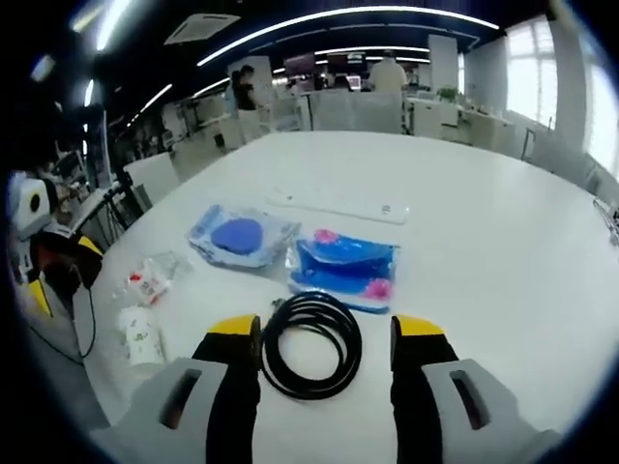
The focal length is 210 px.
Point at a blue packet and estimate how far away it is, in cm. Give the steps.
Position in the image: (347, 266)
Endpoints: (286, 257), (392, 281)
Apparent size = √((392 − 286)² + (281 − 257)²) = 109 px
Actual size ≈ 14.0 cm
Depth = focal length × actual size ÷ apparent size = 210 × 14.0 ÷ 109 = 27.0 cm
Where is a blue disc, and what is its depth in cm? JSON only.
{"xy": [239, 235], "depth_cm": 33.1}
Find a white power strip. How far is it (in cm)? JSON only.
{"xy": [338, 203], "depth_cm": 39.5}
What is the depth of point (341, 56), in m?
2.358
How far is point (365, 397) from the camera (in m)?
0.139
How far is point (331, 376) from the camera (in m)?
0.156
